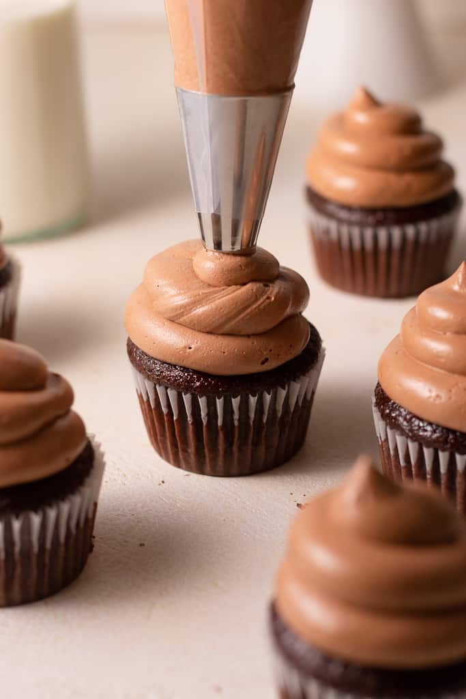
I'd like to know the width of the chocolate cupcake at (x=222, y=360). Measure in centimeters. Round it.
6 cm
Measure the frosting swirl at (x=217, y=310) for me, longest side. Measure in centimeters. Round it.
6 cm
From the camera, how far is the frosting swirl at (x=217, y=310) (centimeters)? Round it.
59 cm
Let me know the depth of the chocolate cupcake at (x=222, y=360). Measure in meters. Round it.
0.59 m
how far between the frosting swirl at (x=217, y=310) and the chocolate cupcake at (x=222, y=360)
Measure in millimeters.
17 mm
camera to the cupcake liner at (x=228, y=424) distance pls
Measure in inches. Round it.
24 in
